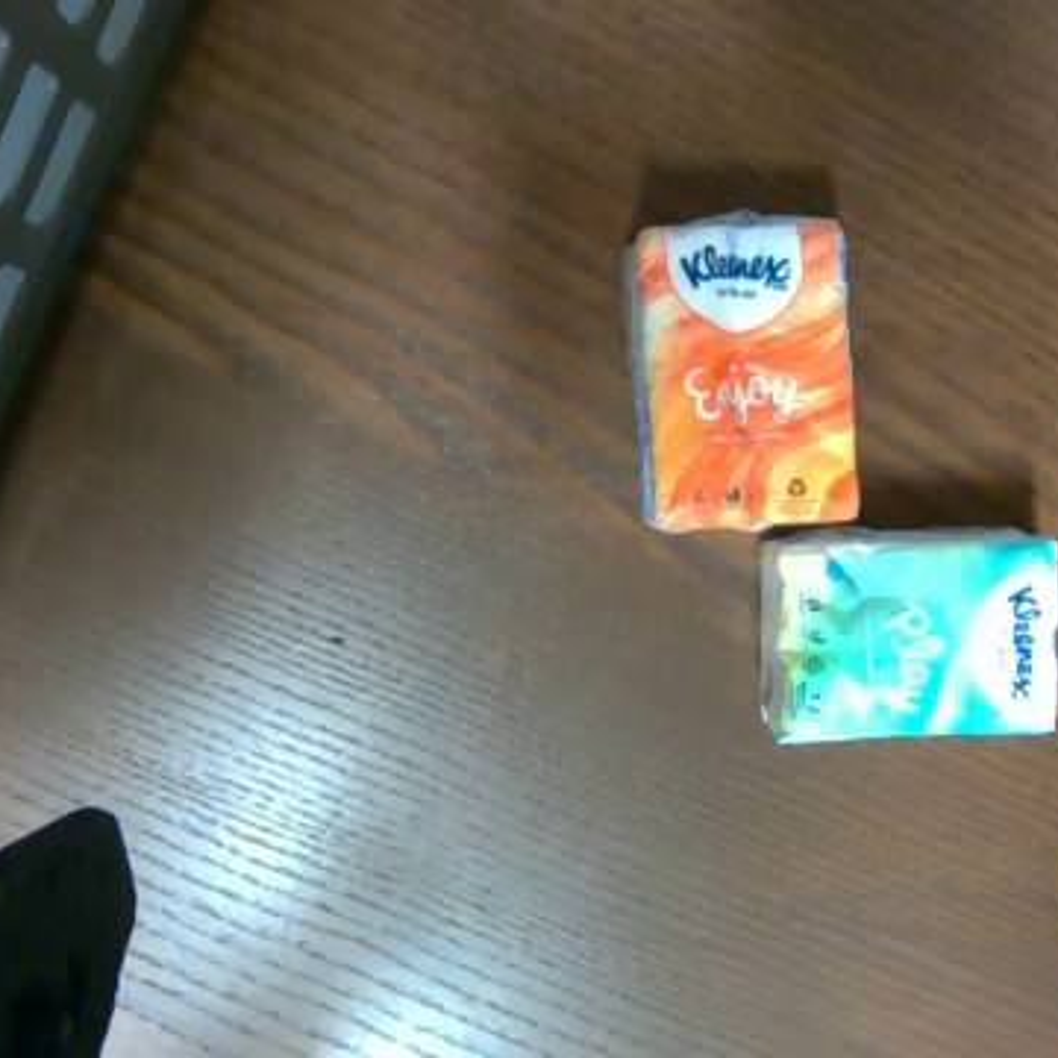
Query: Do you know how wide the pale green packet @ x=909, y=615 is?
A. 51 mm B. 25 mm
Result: A.
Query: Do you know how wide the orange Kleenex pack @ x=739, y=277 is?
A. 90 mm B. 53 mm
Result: B.
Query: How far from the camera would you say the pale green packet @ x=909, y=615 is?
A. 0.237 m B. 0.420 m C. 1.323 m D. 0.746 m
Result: A.
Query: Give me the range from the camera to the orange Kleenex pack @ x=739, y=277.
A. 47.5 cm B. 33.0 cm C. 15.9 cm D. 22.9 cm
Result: D.
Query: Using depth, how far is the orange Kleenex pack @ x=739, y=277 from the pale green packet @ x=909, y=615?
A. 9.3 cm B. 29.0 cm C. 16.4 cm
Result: A.
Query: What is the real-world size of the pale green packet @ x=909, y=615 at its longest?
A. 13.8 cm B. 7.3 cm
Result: B.
